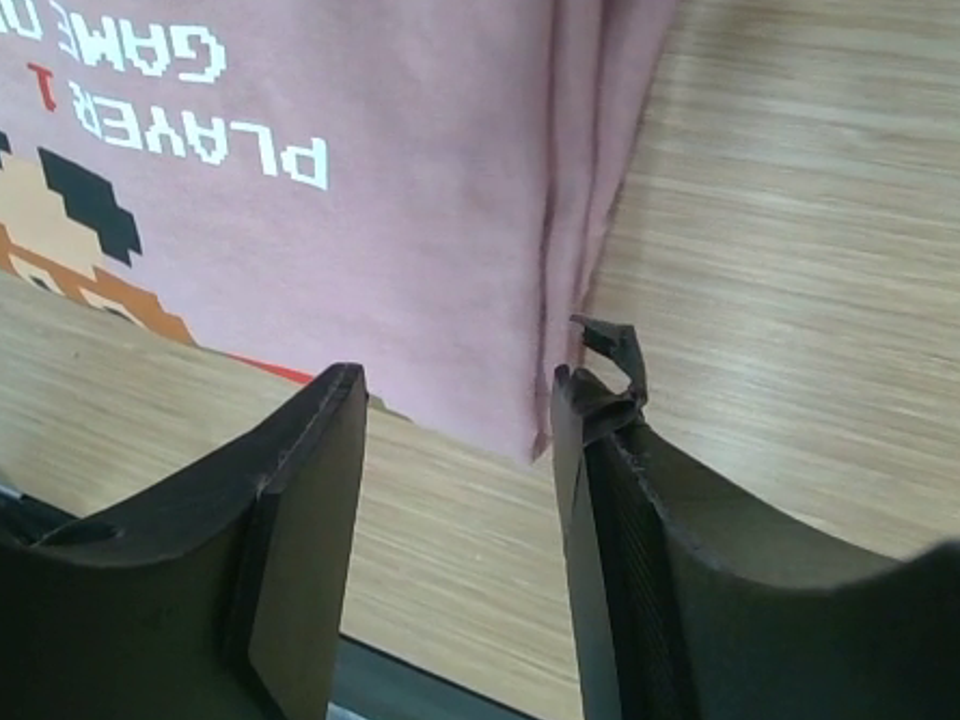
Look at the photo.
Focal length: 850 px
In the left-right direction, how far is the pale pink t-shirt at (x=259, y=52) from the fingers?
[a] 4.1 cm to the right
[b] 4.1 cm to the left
b
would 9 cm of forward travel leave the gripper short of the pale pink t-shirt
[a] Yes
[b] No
b
